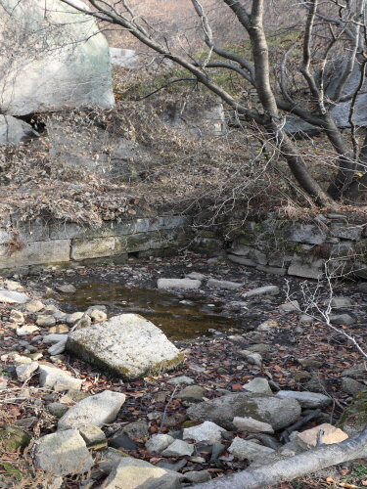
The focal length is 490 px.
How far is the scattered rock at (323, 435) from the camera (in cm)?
227.0
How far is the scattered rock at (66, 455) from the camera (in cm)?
224.6
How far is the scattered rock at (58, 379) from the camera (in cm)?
313.1
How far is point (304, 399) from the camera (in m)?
2.920
